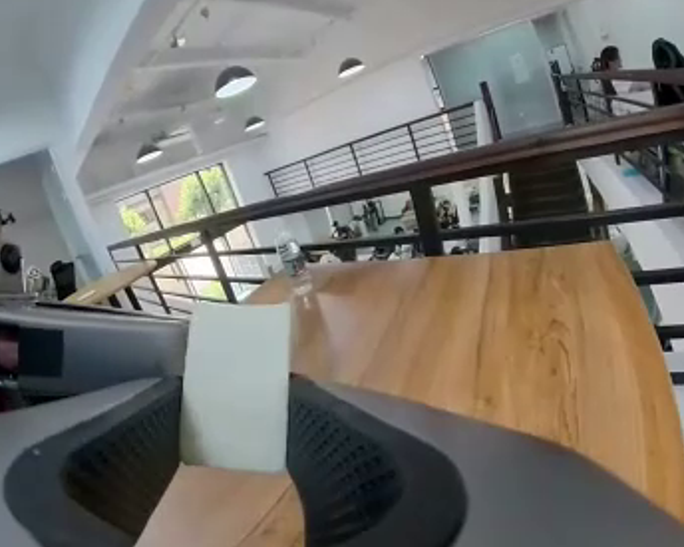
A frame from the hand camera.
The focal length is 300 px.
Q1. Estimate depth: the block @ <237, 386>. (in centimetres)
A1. The distance between the lens and the block @ <237, 386> is 10.0 cm.

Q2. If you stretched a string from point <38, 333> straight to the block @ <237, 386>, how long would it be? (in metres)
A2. Going straight from point <38, 333> to the block @ <237, 386> covers 0.085 m.

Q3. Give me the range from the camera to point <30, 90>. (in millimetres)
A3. Seen from the camera, point <30, 90> lies at a depth of 1644 mm.

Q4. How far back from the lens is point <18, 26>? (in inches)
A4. The camera is separated from point <18, 26> by 44.6 in.

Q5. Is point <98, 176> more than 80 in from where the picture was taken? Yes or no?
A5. Yes

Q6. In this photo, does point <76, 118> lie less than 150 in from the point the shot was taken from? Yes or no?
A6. Yes

